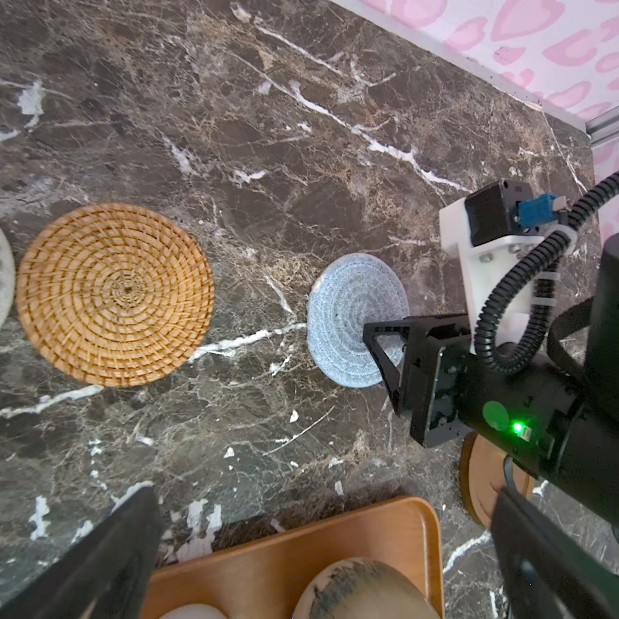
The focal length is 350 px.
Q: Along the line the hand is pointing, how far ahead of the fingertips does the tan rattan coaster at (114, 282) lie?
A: 139 millimeters
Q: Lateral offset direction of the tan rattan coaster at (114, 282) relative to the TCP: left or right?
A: Left
